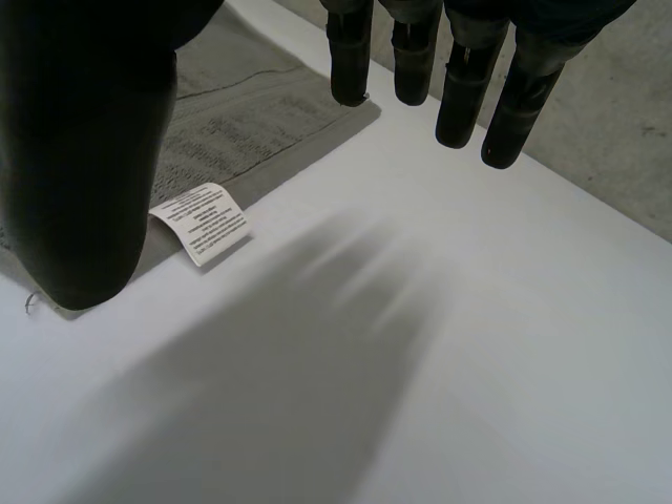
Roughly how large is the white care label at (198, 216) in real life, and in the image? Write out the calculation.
Real span ≈ 3.6 cm
Opposite edges: (183, 194), (222, 251)
Span in the image = √((222 - 183)² + (251 - 194)²) = 69 px
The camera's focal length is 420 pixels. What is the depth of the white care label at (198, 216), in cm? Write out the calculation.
Depth = focal length · real span / span in the image = 420 · 3.6 / 69 = 21.9 cm
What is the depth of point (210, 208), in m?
0.210
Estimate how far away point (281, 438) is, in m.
0.153
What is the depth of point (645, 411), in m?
0.254
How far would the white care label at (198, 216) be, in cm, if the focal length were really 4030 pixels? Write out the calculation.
Depth = focal length · real span / span in the image = 4030 · 3.6 / 69 = 210.3 cm
